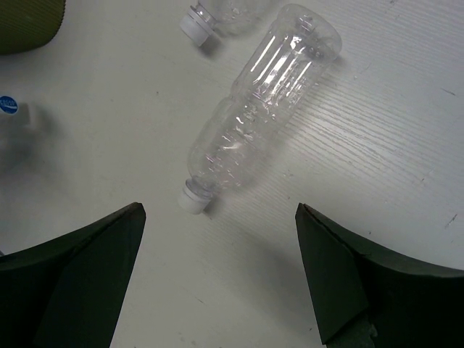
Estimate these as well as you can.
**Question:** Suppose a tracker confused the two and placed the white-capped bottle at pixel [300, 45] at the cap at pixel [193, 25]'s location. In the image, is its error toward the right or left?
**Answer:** Left

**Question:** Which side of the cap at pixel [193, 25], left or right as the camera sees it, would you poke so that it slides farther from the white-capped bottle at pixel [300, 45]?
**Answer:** Right

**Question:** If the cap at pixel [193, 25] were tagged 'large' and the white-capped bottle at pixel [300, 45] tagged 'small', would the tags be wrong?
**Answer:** Yes

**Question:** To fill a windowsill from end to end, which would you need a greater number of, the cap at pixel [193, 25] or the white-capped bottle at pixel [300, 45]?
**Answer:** The cap

